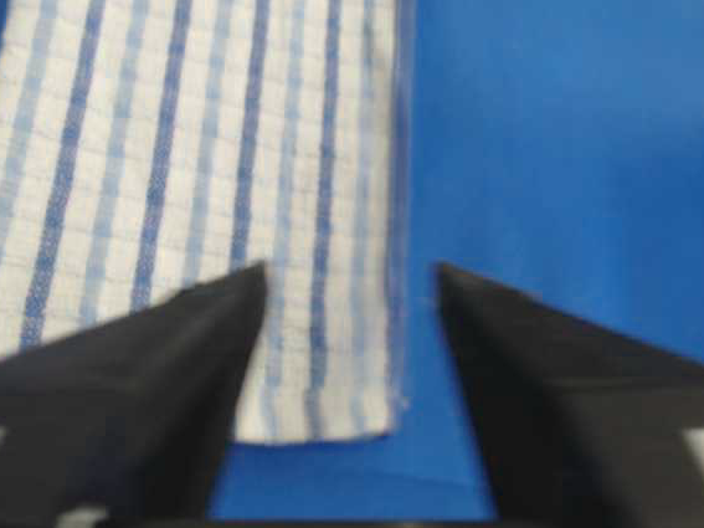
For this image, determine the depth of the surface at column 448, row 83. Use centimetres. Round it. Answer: approx. 31cm
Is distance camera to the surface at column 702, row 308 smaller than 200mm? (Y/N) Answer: N
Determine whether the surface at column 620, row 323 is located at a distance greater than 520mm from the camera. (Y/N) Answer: N
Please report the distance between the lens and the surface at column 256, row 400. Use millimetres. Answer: approx. 91mm
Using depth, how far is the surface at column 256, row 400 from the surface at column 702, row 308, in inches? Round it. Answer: approx. 11in
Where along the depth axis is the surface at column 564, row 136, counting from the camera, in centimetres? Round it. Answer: approx. 33cm
